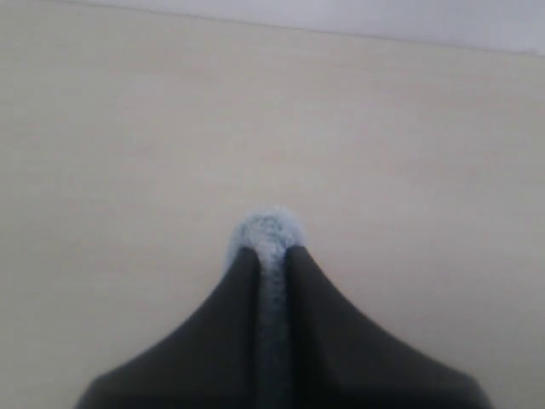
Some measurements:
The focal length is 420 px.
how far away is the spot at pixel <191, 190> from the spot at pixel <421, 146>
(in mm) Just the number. 227
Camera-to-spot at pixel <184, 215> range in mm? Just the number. 331
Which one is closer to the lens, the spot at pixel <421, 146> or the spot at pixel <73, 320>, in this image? spot at pixel <73, 320>
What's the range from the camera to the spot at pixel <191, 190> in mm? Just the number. 345
